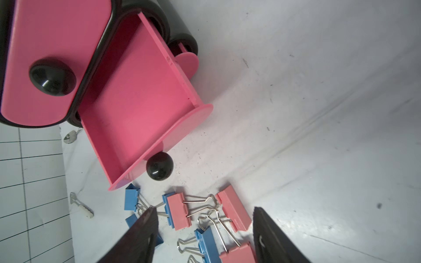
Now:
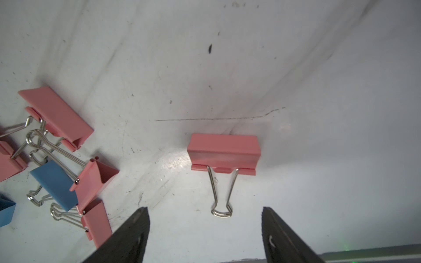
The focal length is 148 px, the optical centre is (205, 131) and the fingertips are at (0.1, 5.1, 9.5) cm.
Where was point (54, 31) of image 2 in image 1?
[249, 160]
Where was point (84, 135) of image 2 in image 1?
[249, 225]
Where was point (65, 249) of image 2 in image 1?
out of view
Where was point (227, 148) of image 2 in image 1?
out of view
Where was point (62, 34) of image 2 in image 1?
[254, 162]
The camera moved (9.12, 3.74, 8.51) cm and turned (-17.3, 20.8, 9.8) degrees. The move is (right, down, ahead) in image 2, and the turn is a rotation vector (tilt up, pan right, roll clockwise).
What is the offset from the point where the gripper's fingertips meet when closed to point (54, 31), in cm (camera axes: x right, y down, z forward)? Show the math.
Match in image 1: (249, 160)
Lens distortion: small
With the camera's turn undone = (249, 160) rotated by (17.3, -20.8, -9.8) degrees = (194, 111)
Disparity in x = 194 - 54 = 140 px
Pixels from centre = 194 - 205 = -11 px
Depth = (focal length * move right - pixels from centre * move ahead) / disparity = (148 * 9.12 - (-11) * 8.51) / 140 = (1349.76 - (-93.61)) / 140 = 1443.37 / 140 = 10.3 cm
Right of the camera ≈ -10.5 cm
Down from the camera ≈ -6.6 cm
Offset = (right, down, depth) - fingertips = (-10.5, -6.6, 10.3) - (0.1, 5.1, 9.5) = (-10.6, -11.7, 0.8) cm
Is that point where the fingertips would close? no
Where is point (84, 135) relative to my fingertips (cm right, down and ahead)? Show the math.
Match in image 1: (249, 225)
Lens distortion: small
With the camera's turn undone = (249, 225) rotated by (17.3, -20.8, -9.8) degrees = (201, 165)
Disparity in x = 201 - 84 = 117 px
Pixels from centre = 201 - 205 = -4 px
Depth = (focal length * move right - pixels from centre * move ahead) / disparity = (148 * 9.12 - (-4) * 8.51) / 117 = (1349.76 - (-34.04)) / 117 = 1383.8 / 117 = 11.8 cm
Right of the camera = (x - centre x) * depth / focal length = (84 - 205) * 11.8 / 148 = -9.6 cm
Down from the camera = (y - centre y) * depth / focal length = (135 - 131) * 11.8 / 148 = 0.3 cm
Offset = (right, down, depth) - fingertips = (-9.6, 0.3, 11.8) - (0.1, 5.1, 9.5) = (-9.7, -4.8, 2.3) cm
Is that point where the fingertips would close? no
